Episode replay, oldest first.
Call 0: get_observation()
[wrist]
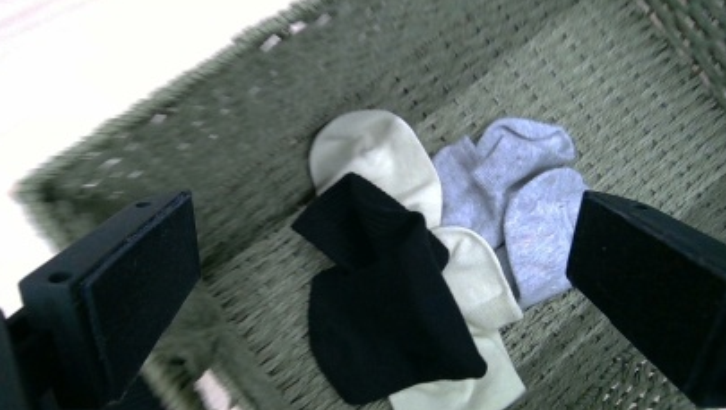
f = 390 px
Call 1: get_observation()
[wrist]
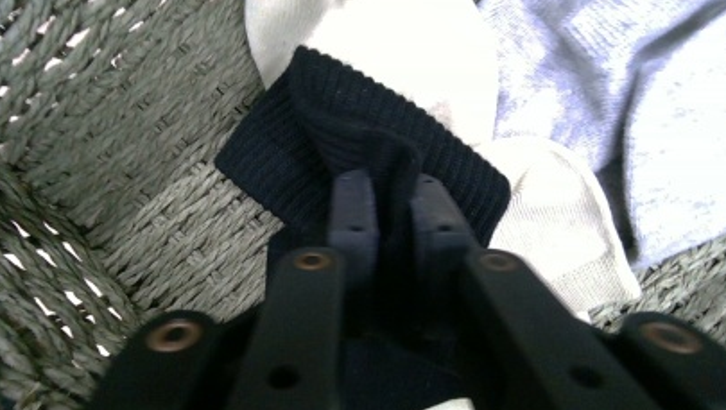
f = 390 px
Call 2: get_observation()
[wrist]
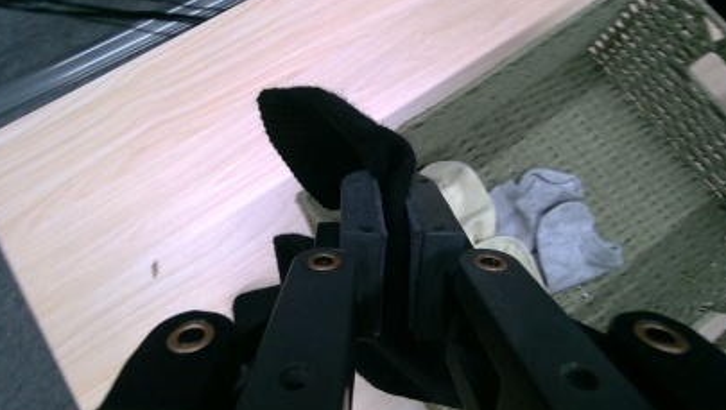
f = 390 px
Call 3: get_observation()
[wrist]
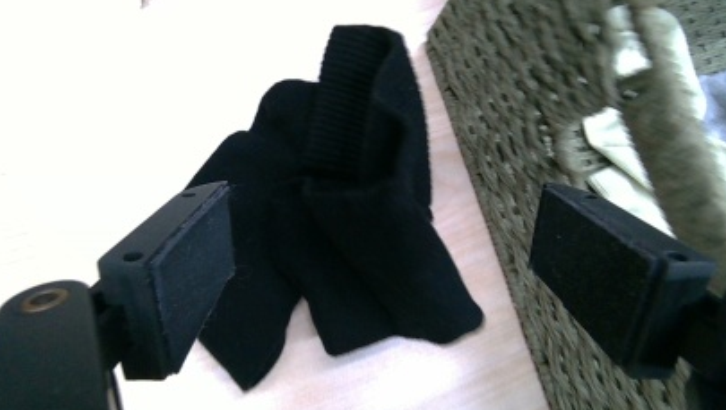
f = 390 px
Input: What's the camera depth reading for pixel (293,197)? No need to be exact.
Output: about 20 cm
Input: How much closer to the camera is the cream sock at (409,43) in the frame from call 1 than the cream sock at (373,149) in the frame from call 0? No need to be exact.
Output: 12 cm
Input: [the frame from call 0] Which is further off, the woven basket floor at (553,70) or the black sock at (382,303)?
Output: the woven basket floor
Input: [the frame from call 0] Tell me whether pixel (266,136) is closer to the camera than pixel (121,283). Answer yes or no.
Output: no
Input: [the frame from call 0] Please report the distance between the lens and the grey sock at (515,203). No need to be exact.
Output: about 23 cm
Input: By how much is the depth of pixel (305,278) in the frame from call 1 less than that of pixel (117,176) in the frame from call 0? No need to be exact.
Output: 9 cm
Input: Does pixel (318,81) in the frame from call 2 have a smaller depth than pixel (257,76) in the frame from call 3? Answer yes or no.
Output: no
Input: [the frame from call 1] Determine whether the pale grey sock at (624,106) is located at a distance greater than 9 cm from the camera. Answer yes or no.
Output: yes
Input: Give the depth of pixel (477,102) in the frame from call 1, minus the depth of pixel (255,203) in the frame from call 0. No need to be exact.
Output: -13 cm
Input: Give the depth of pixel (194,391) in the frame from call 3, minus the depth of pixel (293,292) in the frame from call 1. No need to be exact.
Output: 11 cm
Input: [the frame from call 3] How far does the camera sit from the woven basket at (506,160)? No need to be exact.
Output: about 20 cm
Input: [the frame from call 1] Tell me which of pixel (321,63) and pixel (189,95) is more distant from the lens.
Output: pixel (189,95)
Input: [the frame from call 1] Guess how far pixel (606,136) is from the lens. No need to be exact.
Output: about 12 cm
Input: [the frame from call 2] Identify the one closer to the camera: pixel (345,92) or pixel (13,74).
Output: pixel (345,92)
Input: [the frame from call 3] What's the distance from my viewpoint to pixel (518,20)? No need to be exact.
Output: about 16 cm
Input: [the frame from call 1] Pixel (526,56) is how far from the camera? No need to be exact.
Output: about 13 cm
